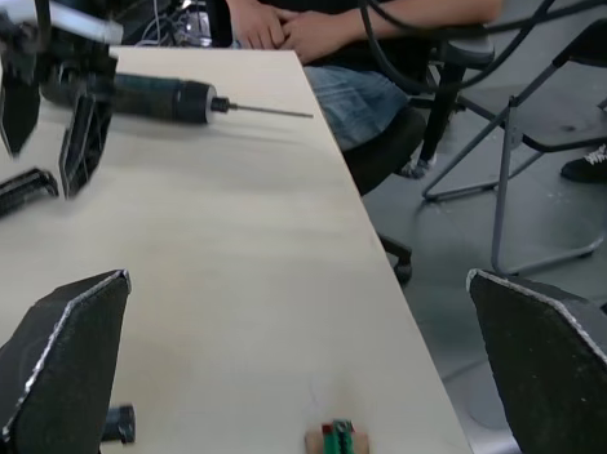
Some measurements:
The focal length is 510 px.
farther of the electric screwdriver at column 151, row 97 and the spot at column 103, row 49 - The electric screwdriver at column 151, row 97
the spot at column 340, row 40 farther than the spot at column 41, row 310 by - 822 millimetres
extra camera distance the spot at column 510, row 130 compared to the spot at column 540, row 406 - 1205 millimetres
3D dist the electric screwdriver at column 151, row 97 to the spot at column 309, row 132 - 149 millimetres
the spot at column 309, row 132 range from camera - 490 millimetres
distance from camera to the spot at column 407, row 374 - 281 millimetres
line length the spot at column 510, row 130 to the spot at column 41, row 310 - 1349 millimetres
